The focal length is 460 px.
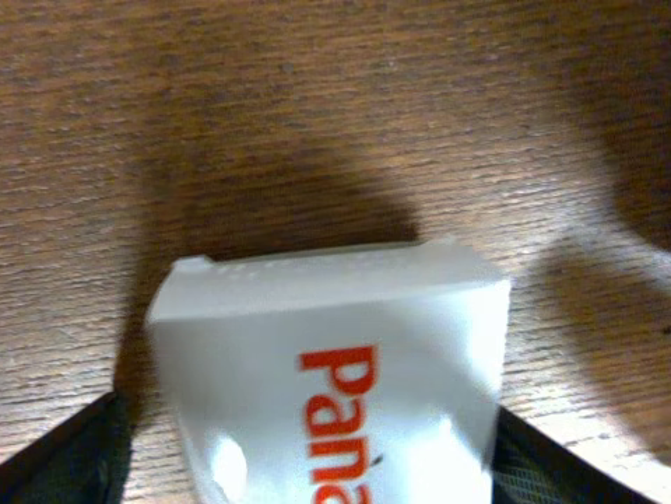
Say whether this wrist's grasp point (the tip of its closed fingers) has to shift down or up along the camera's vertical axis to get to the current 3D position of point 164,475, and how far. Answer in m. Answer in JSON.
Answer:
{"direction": "down", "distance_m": 0.017}

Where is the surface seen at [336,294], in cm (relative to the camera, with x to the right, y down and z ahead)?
(0.0, 0.6, 6.6)

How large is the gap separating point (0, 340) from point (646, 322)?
13.4 centimetres

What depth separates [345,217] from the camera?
0.281 ft

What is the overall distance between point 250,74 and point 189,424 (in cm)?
5.8

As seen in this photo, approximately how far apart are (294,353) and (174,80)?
0.161 feet

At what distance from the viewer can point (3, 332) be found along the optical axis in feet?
0.276

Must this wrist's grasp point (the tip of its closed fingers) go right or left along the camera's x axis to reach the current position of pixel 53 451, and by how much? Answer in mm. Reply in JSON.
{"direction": "left", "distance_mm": 33}

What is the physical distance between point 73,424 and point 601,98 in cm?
10.8

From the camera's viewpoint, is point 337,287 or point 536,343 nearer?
point 337,287

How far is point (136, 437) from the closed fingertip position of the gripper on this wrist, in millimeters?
35

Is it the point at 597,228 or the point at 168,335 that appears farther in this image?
the point at 597,228

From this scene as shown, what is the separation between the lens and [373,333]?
2.62 inches

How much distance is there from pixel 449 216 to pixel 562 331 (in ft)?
0.122

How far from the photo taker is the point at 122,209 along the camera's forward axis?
0.261 ft

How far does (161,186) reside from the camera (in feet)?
0.260

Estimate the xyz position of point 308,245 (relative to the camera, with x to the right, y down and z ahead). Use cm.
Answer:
(-0.5, -0.1, 8.7)

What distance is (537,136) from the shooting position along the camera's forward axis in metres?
0.085

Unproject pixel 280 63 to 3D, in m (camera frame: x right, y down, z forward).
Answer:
(-0.009, -0.032, 0.075)

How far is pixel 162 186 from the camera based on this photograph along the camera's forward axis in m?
0.079

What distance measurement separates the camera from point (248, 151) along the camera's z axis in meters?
0.079

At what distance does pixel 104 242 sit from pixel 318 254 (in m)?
0.040

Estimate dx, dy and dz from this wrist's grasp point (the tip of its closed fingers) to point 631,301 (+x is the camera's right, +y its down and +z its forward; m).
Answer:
(0.071, -0.024, 0.005)

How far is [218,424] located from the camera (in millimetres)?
68

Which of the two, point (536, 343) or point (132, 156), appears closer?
point (132, 156)
